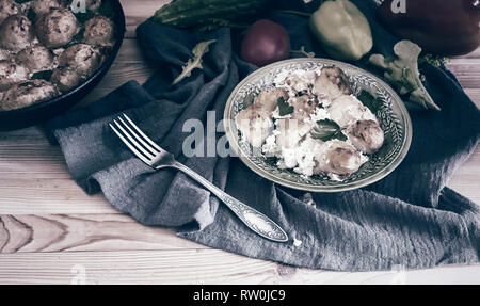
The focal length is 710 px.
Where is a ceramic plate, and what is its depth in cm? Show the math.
Pixel: (322, 182)
Endpoints: (224, 116), (410, 138)
Size in pixels = √((410 - 224)² + (138 - 116)²) = 187 px
Actual size ≈ 18.4 cm
Distance = focal length × actual size / size in pixels = 710 × 18.4 / 187 = 69.9 cm
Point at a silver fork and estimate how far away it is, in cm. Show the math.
Pixel: (169, 161)
Endpoints: (111, 123), (286, 240)
Size in pixels = √((286 - 111)² + (240 - 123)²) = 211 px
Actual size ≈ 21.0 cm
Distance = focal length × actual size / size in pixels = 710 × 21.0 / 211 = 70.7 cm
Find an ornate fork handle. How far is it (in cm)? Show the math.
Pixel: (240, 209)
Endpoints: (174, 163), (285, 241)
Size in pixels = √((285 - 174)² + (241 - 163)²) = 136 px
Actual size ≈ 12.7 cm
Distance = focal length × actual size / size in pixels = 710 × 12.7 / 136 = 66.3 cm
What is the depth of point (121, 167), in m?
0.690
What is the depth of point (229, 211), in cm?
67.2
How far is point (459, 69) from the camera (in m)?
0.808
